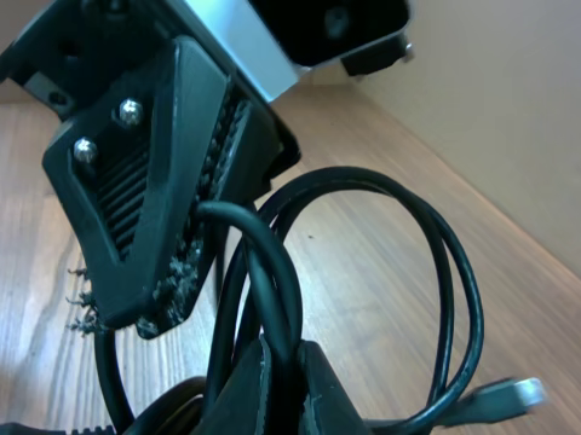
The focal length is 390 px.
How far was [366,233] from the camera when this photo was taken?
537 millimetres

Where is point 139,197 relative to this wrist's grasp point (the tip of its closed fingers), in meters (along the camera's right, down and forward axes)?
(-0.040, -0.040, 0.013)

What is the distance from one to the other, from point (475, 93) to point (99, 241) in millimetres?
657

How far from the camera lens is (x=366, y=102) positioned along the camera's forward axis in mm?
877

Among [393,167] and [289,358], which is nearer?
[289,358]

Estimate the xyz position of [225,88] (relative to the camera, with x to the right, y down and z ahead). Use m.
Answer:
(-0.020, -0.041, 0.124)

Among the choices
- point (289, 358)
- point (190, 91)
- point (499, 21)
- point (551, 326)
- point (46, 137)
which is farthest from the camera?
point (46, 137)

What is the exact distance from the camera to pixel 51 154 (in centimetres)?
12.7

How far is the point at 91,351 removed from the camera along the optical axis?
1.218ft

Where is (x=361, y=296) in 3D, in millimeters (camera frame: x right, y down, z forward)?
(82, 91, 454)

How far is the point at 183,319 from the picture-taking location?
9.3 cm

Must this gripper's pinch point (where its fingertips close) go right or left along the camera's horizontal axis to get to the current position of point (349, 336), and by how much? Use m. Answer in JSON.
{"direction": "right", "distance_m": 0.062}

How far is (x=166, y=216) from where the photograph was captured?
0.094 meters

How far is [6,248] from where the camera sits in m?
0.461

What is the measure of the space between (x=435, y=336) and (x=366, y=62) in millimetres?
365

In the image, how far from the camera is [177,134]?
10.3 centimetres

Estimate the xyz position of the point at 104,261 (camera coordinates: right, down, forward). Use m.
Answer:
(-0.047, 0.011, 0.099)

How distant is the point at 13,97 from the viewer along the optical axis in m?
0.731

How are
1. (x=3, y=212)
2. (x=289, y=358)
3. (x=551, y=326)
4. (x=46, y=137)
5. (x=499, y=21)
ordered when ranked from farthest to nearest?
(x=46, y=137)
(x=499, y=21)
(x=3, y=212)
(x=551, y=326)
(x=289, y=358)

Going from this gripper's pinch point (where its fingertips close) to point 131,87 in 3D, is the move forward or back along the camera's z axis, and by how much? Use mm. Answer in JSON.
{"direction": "forward", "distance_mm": 26}

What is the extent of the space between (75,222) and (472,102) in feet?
2.157

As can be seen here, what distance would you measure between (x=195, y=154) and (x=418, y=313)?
0.395 meters

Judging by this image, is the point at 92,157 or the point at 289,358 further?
the point at 92,157

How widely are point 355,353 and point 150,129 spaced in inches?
13.51

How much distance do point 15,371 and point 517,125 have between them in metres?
0.674

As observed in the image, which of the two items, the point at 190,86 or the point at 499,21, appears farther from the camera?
the point at 499,21

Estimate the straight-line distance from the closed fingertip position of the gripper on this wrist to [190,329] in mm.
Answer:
332
